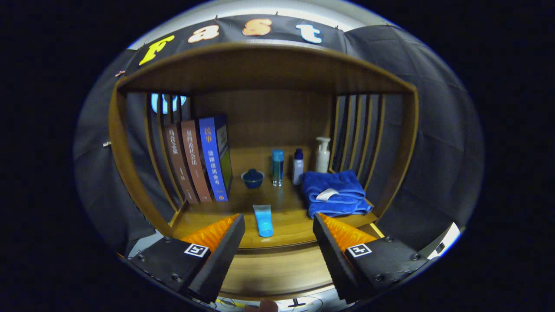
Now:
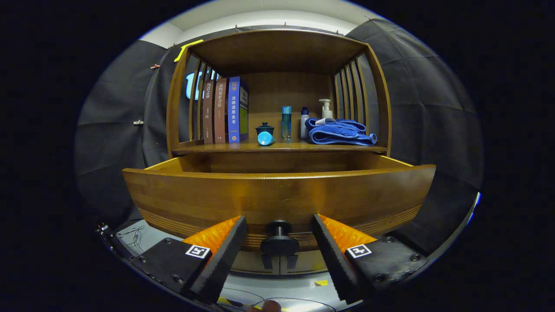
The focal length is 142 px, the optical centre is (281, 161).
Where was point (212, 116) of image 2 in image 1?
[189, 176]
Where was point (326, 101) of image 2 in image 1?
[324, 141]
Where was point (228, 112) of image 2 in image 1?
[208, 171]
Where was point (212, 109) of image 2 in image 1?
[186, 168]
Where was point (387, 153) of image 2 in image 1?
[378, 222]
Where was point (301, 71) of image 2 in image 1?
[295, 90]
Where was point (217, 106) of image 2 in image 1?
[191, 164]
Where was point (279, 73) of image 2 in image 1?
[265, 92]
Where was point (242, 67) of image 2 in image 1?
[214, 88]
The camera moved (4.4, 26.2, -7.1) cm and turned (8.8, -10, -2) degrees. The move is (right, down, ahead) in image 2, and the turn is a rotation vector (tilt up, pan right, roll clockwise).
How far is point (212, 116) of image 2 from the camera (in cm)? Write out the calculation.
Match in image 1: (189, 176)
Lens distortion: too large to triangulate
Depth by eye ≈ 41.6 cm
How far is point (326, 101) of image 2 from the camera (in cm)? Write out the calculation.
Match in image 1: (324, 141)
Lens distortion: too large to triangulate
Depth by eye ≈ 48.0 cm
